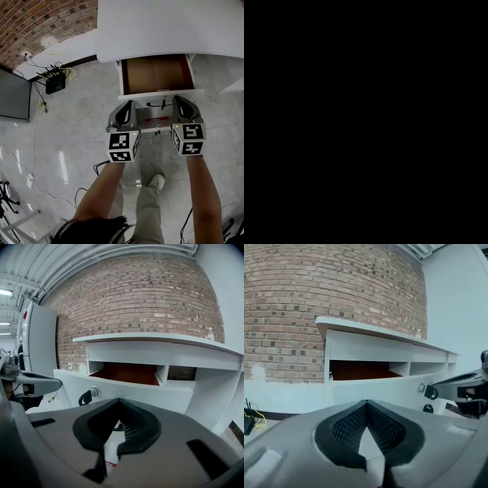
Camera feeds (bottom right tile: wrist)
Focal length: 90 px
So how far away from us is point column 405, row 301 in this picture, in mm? The camera is 928 millimeters from point column 405, row 301.
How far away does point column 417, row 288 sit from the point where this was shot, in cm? Close to 98 centimeters.
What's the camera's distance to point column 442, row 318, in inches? Roughly 38 inches.
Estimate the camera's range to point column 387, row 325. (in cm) The camera is 89 centimeters from point column 387, row 325.
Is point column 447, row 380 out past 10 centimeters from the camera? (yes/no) Yes.
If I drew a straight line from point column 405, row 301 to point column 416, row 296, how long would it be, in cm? 30 centimeters
